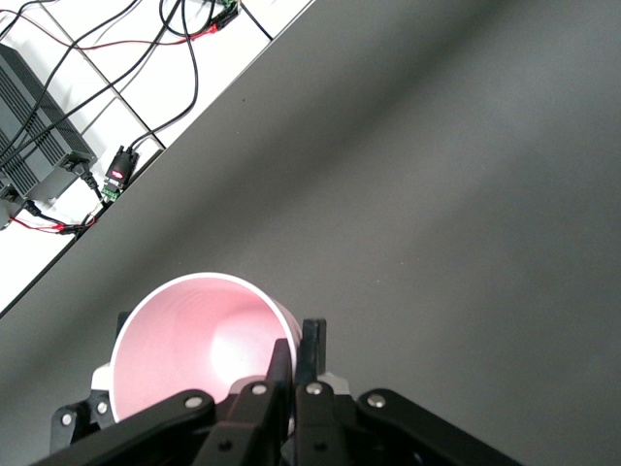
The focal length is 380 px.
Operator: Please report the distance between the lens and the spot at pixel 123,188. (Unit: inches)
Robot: 24.1 inches
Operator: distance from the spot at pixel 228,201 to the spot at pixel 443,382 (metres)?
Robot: 0.417 metres
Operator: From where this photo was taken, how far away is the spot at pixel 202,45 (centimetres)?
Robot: 58.4 centimetres
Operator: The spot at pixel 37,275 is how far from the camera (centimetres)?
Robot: 64.2 centimetres
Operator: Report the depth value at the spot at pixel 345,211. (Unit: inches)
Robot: 21.7 inches
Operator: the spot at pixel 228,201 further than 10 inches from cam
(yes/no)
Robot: Yes
